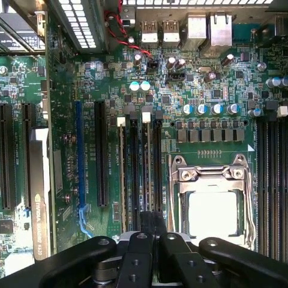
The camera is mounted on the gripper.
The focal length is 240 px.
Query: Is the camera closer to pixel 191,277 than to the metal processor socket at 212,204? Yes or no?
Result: yes
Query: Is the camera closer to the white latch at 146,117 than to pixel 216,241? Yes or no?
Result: no
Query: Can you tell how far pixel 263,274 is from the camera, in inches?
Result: 3.2 in
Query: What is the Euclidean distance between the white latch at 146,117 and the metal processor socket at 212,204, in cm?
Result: 9.5 cm
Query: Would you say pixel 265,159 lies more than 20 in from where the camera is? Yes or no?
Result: no
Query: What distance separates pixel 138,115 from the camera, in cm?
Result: 20.4 cm
